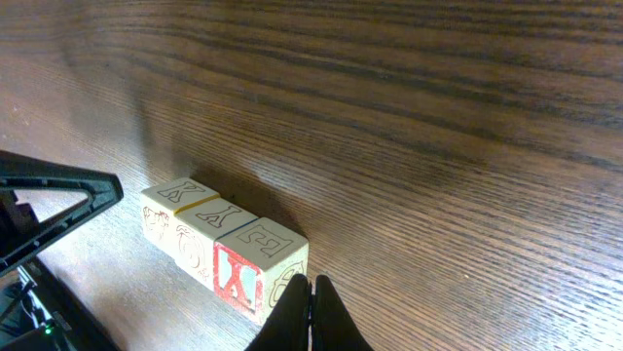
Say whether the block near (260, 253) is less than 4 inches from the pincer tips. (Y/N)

Y

